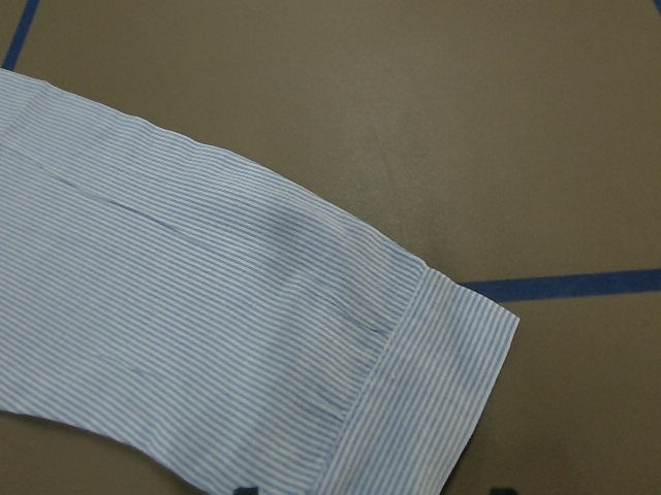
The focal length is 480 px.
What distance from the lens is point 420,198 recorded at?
0.231 m

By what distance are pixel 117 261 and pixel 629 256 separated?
0.234 m

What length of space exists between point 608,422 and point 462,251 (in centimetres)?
8.7

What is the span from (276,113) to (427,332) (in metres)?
0.146

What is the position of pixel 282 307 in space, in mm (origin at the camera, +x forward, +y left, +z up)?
(208, 21, -27)

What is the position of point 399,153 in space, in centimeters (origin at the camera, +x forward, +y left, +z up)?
(24.4, -3.4, 4.7)

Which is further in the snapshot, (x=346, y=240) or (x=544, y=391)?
(x=346, y=240)

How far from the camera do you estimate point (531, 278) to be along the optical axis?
0.206m

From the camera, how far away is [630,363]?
0.188 metres

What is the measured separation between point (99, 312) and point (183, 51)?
0.558ft

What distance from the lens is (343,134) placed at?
0.253 m

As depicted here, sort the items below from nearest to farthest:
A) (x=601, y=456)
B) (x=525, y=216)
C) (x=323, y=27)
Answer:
(x=601, y=456) < (x=525, y=216) < (x=323, y=27)

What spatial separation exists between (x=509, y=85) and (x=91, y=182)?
229 mm

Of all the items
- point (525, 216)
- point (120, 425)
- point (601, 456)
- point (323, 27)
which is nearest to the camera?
point (601, 456)

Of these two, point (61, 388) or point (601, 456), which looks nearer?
point (601, 456)

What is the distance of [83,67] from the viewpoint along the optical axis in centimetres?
29.9

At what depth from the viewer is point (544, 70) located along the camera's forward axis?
0.256m

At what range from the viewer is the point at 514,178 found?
23.0 cm

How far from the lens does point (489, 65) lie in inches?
10.30

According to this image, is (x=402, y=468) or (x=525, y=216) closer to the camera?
(x=402, y=468)

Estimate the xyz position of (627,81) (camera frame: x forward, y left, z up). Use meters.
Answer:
(0.246, -0.153, 0.085)

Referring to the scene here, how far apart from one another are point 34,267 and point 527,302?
0.231 meters

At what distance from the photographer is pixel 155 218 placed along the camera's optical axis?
0.780 ft
